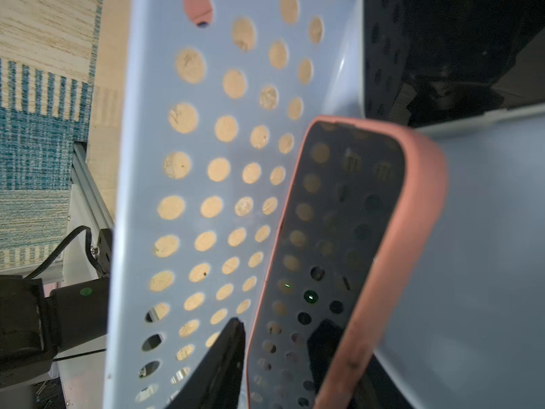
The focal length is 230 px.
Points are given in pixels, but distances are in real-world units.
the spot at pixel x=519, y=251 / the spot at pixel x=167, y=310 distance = 4.7in.
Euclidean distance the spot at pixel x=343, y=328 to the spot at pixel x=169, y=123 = 2.8in.
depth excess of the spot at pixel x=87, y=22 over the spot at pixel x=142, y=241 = 12.2in.
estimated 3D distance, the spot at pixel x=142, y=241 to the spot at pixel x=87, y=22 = 19.1in.
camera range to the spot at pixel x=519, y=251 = 2.7in.
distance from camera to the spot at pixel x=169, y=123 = 2.5in.
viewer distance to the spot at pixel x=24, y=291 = 9.8in.
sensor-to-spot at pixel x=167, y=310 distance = 3.2in.
